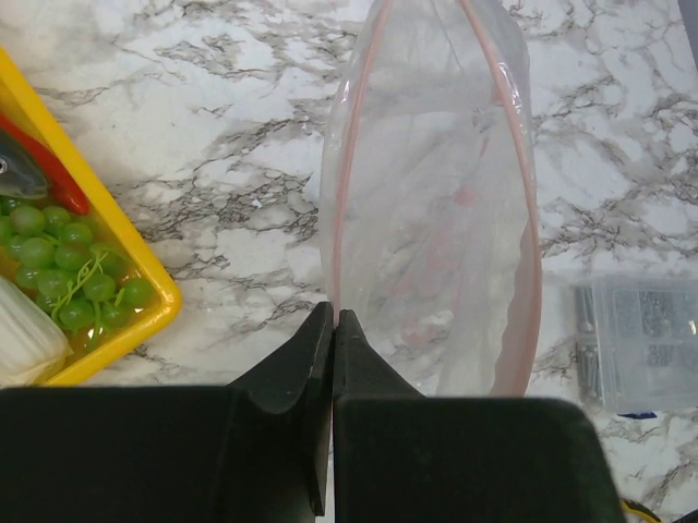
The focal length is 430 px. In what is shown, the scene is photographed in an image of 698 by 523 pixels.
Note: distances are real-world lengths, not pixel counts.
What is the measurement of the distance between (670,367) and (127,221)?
22.64 inches

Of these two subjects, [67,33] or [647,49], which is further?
[647,49]

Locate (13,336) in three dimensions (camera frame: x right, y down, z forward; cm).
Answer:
(-20.2, 4.1, 25.2)

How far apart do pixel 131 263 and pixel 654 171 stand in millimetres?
601

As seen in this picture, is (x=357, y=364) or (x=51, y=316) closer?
(x=357, y=364)

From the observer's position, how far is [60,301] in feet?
0.864

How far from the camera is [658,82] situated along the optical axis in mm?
567

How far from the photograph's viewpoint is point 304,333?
0.373 ft

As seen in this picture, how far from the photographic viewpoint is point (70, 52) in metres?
0.333

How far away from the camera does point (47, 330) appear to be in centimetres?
26.5

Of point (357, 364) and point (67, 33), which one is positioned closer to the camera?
point (357, 364)

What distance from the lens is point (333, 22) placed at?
0.416 m

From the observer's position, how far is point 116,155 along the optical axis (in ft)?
1.092

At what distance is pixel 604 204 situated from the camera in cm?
49.8

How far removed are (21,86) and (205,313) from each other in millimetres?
190

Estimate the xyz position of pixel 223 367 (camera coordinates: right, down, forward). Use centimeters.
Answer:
(-10.1, 8.0, 33.5)

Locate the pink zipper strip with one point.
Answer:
(343, 185)

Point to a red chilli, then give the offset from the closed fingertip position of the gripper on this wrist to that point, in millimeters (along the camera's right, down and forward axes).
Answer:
[44, 163], offset (-194, -86, 125)

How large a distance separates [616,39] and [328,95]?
420 millimetres
